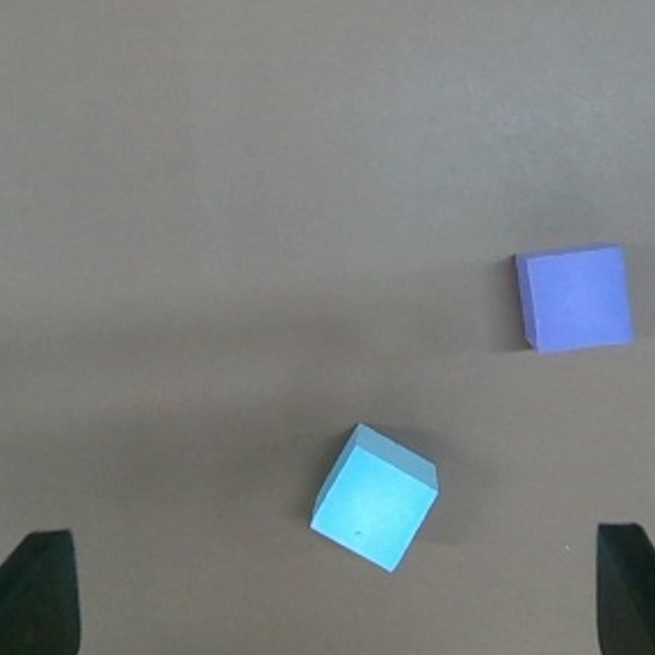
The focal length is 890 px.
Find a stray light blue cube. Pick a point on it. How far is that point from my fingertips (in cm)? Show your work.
Where the fingertips would meet: pixel (337, 542), depth ≈ 16.4 cm
Stray light blue cube: pixel (377, 496), depth ≈ 54.8 cm
Ahead = object depth − fingertip depth = 54.8 − 16.4 = 38.4 cm
Right of the fingertips ≈ -0.1 cm
Down from the fingertips ≈ 11.2 cm
Total distance = √(ahead² + right² + down²) = √(38.4² + (-0.1)² + 11.2²) = 40.0 cm
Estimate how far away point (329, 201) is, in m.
0.602
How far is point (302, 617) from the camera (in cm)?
60.9
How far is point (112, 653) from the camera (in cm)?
60.9
